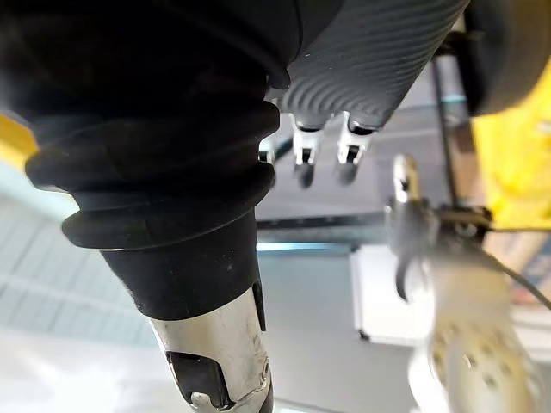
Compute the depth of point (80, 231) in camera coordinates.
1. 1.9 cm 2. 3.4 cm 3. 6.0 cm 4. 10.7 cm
3.

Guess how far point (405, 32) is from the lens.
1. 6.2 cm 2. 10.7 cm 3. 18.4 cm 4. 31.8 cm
1.

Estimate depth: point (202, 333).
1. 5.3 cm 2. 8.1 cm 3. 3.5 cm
2.

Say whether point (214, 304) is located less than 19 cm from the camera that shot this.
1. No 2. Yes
2.

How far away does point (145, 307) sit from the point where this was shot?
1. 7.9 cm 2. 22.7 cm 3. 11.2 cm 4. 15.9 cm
1.

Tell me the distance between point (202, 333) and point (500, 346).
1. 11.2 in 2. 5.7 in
1.

